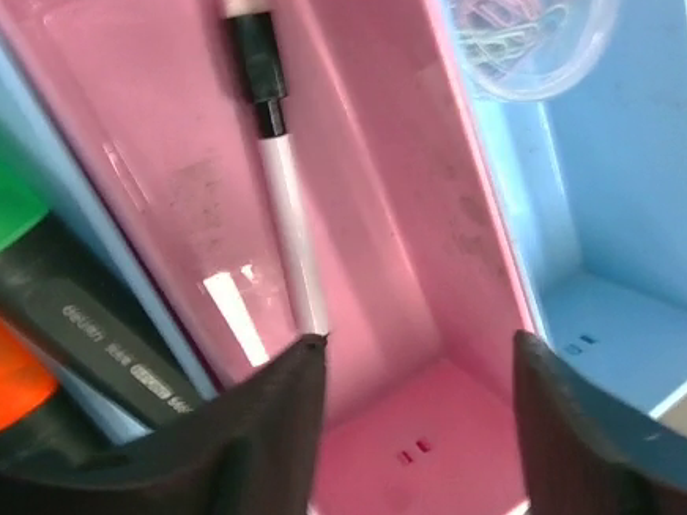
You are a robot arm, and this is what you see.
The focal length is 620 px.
Tell me the distance from the viewpoint to the spot at pixel column 388, row 186. (Unit: centimetres) Close to 20.3cm.
Tell me the distance from the viewpoint to the spot at pixel column 5, row 189. (Unit: centimetres) Close to 15.4cm.
Tell me the distance from the viewpoint to the spot at pixel column 311, row 87. (Unit: centimetres) Close to 19.0cm.
Tell me the distance from the viewpoint to the spot at pixel column 174, row 172. (Unit: centimetres) Close to 18.2cm.
